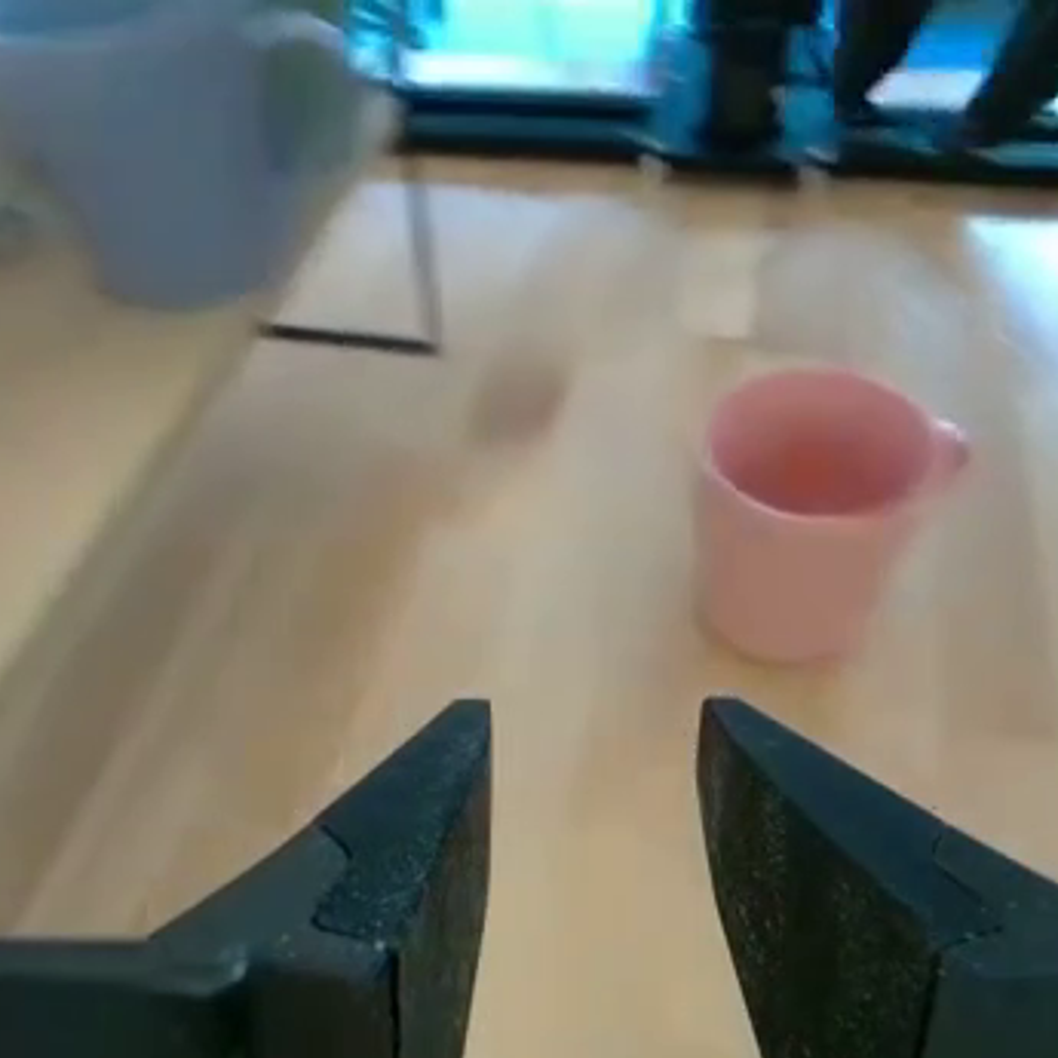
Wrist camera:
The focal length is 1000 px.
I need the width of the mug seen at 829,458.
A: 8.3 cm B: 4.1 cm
A
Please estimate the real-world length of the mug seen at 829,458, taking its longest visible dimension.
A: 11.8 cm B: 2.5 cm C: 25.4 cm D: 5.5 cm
A
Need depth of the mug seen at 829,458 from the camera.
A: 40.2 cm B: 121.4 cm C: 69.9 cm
A
